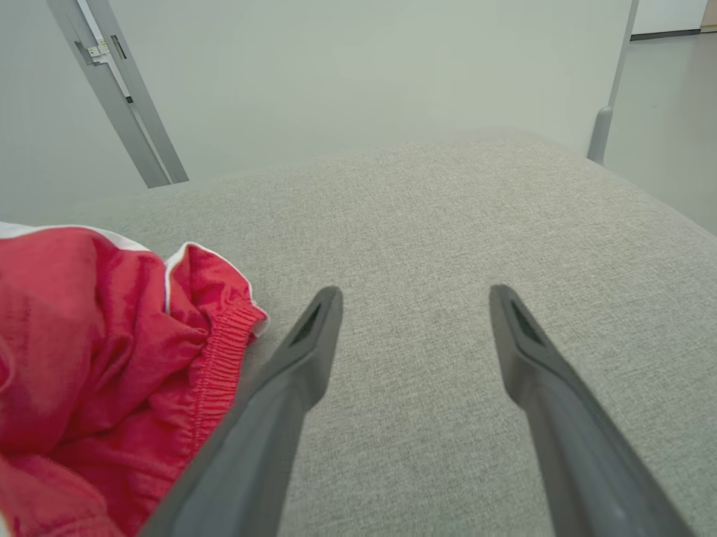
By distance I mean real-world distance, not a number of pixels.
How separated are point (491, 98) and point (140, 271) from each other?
0.776 m

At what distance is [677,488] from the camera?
137 millimetres

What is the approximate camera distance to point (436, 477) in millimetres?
161

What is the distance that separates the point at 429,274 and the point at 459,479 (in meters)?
0.128

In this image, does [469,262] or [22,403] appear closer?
[22,403]

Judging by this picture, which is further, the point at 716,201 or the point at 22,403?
the point at 716,201

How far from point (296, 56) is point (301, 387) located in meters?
0.706

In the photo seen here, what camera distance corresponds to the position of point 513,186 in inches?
13.03

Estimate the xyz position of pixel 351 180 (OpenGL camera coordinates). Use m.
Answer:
(-0.006, 0.090, -0.378)

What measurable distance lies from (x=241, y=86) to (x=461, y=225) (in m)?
0.559

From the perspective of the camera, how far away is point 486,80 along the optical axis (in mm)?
734

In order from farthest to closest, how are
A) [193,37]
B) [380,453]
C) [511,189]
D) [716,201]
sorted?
[716,201] → [193,37] → [511,189] → [380,453]

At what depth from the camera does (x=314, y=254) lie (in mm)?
284

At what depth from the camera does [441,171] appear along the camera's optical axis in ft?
1.220

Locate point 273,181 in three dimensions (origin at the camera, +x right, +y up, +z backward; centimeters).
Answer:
(-8.9, 9.3, -40.6)

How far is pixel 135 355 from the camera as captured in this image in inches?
7.00

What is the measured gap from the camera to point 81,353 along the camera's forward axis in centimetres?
15.0

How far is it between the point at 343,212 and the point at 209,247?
0.366 ft

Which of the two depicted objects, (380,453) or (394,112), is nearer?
(380,453)

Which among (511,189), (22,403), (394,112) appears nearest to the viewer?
(22,403)

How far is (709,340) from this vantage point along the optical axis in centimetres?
18.4

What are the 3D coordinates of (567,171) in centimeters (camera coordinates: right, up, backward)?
(21.0, 9.8, -34.9)

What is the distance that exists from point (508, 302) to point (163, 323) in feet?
0.529
